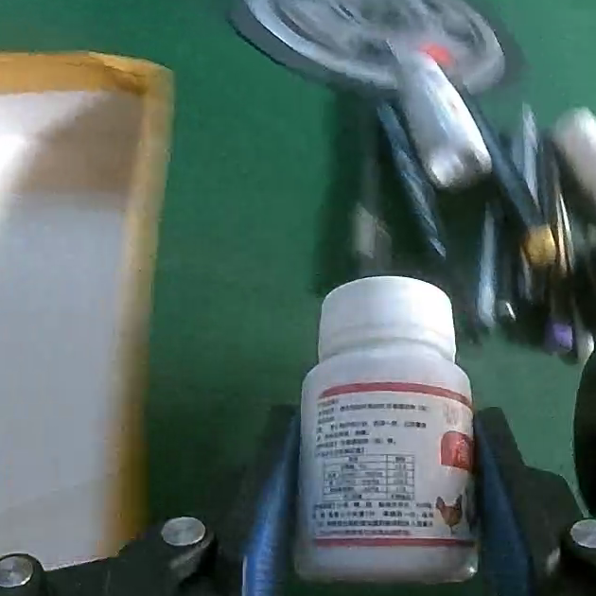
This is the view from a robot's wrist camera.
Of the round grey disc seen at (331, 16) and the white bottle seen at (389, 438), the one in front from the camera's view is the white bottle.
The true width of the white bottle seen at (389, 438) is 3.2 centimeters.
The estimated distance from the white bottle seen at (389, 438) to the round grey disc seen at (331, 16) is 34.7 centimeters.
